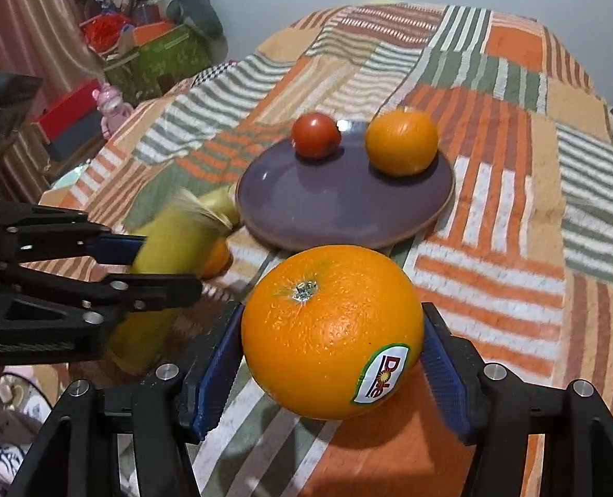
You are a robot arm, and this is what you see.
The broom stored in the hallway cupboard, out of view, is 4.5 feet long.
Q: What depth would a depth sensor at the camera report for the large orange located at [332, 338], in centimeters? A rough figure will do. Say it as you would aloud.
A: nine centimetres
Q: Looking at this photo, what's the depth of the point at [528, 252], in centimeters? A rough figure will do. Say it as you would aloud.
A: twenty centimetres
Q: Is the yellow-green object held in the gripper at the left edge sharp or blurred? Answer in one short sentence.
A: It looks blurred.
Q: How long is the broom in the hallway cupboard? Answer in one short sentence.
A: The broom is 4.5 feet long.
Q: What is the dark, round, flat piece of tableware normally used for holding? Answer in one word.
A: Food
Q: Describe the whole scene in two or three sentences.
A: A black gripper holds an orange with a Dole sticker above a surface covered in a striped, patchwork-style cloth. Behind it is a dark round plate with a red tomato-like item and an orange fruit on it. At the left, another black gripper holds a blurred yellow-green object, and assorted items are piled in the background.
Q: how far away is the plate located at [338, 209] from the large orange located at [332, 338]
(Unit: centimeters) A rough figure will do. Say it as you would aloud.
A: nineteen centimetres
